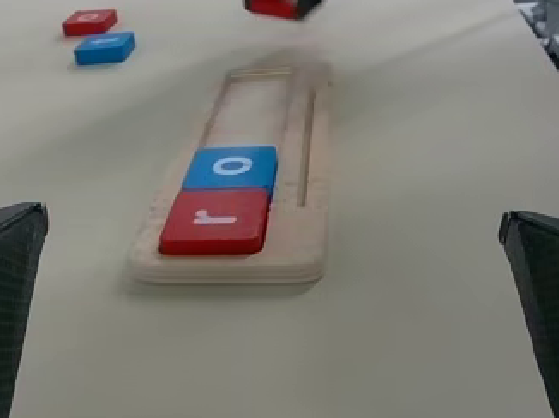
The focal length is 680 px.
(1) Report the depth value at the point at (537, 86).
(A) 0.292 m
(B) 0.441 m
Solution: (A) 0.292 m
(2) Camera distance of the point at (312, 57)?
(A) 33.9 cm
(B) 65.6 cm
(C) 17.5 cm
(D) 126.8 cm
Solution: (A) 33.9 cm
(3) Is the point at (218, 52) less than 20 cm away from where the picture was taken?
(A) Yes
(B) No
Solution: (B) No
